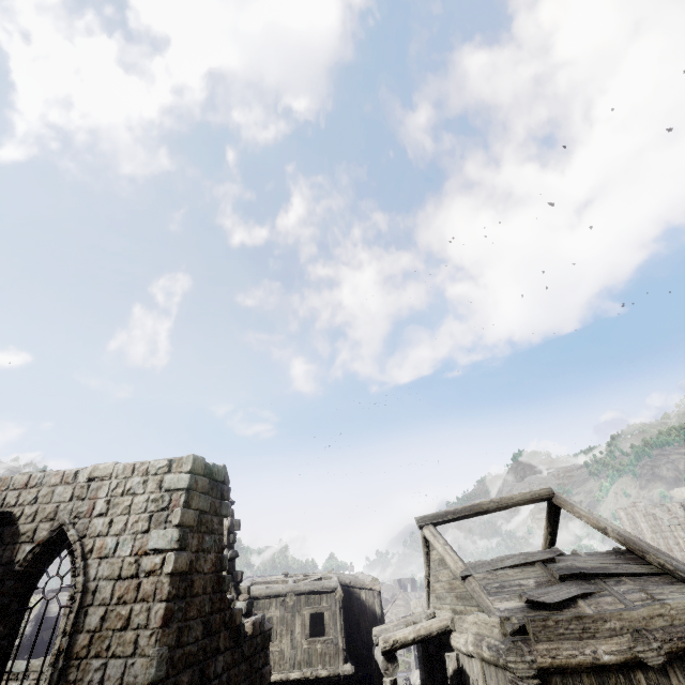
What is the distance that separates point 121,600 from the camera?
7008 mm

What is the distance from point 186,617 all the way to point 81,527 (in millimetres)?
3215

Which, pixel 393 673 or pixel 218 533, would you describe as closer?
pixel 218 533

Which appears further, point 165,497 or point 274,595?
point 274,595

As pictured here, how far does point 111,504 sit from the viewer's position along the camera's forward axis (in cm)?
812

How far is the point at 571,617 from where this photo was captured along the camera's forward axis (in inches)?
278

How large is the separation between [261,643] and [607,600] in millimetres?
9415

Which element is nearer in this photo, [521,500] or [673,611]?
[673,611]

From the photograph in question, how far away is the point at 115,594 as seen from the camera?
23.3 ft

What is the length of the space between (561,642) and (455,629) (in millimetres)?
4520

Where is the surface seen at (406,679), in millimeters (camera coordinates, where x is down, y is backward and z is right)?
(32679, -33250, 6182)

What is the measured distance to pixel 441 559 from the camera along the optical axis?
1102 cm

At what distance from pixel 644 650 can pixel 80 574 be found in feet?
37.9

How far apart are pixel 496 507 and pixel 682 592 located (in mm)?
5175

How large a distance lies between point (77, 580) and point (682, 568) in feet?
44.5

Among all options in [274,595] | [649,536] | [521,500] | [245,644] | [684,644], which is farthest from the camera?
[649,536]

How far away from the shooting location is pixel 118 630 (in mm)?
6742

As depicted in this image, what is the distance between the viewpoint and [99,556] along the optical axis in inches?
298

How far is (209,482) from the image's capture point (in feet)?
29.2

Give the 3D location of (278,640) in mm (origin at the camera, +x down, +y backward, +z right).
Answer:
(13170, -15133, -2814)

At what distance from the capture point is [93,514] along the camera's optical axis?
8078mm

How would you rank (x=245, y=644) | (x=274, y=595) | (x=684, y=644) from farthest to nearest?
1. (x=274, y=595)
2. (x=245, y=644)
3. (x=684, y=644)

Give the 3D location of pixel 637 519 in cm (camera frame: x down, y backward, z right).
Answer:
(1716, -3319, 2857)
